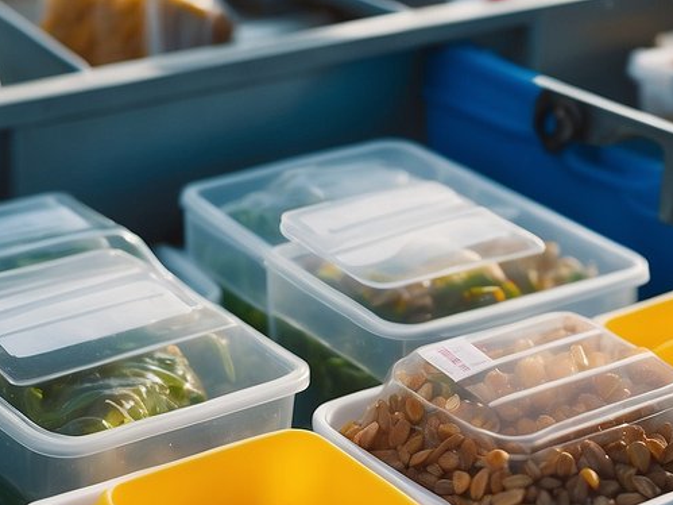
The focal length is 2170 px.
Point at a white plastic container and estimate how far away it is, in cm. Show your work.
Position in the image: (355, 172)
Edges: (181, 205), (642, 261)
Span in pixels = √((642 - 181)² + (261 - 205)²) = 464 px
True span ≈ 24.5 cm
Distance from the camera = focal length · true span / span in pixels = 2170 · 24.5 / 464 = 114.6 cm
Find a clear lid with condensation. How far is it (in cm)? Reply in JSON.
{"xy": [550, 385], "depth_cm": 94.6}
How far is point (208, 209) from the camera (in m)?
1.133
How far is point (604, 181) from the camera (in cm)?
121.3
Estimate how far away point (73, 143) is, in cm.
117.1
